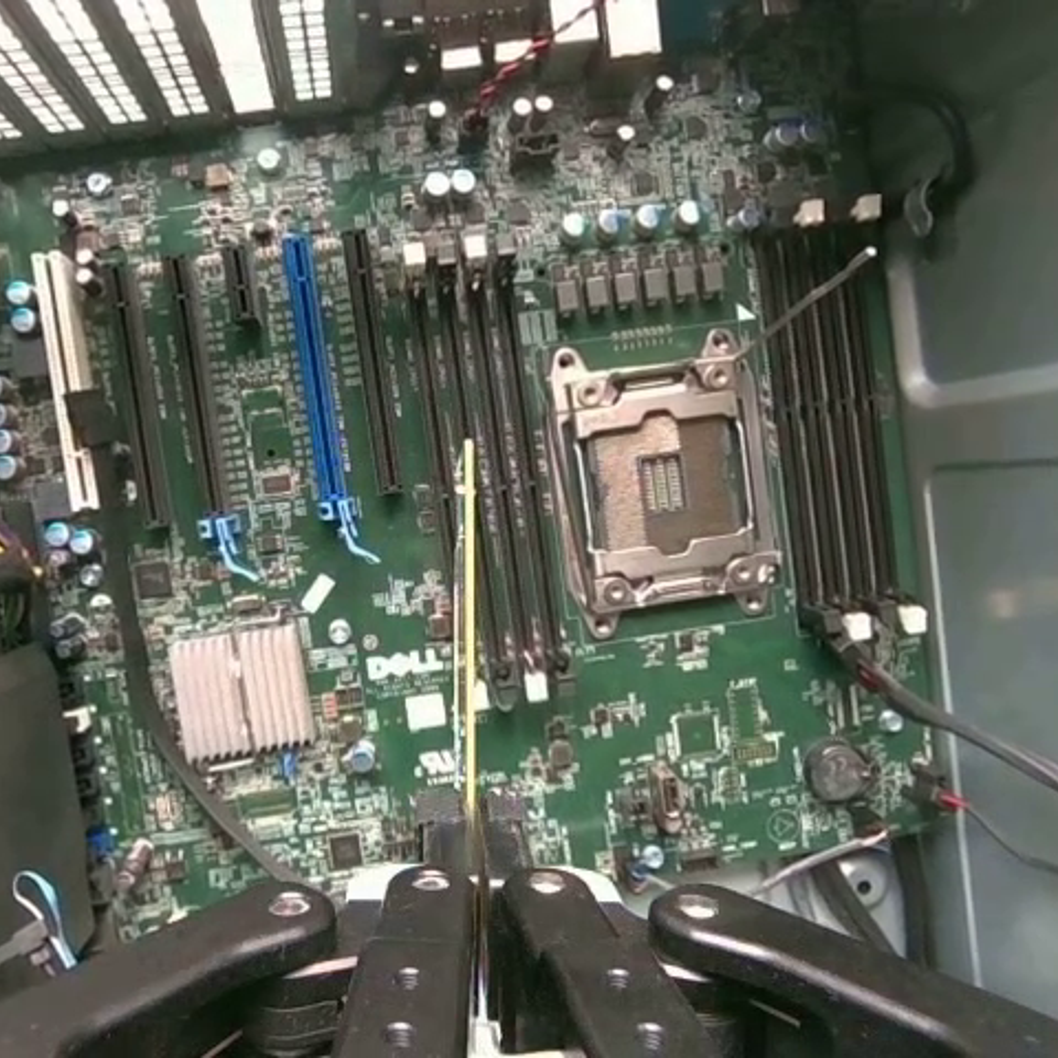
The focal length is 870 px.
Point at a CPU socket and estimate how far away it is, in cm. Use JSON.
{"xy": [655, 446], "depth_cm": 30.5}
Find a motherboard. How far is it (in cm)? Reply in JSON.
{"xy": [547, 281], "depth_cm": 30.3}
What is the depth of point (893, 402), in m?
0.311
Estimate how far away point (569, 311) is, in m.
0.301
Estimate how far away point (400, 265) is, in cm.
30.0
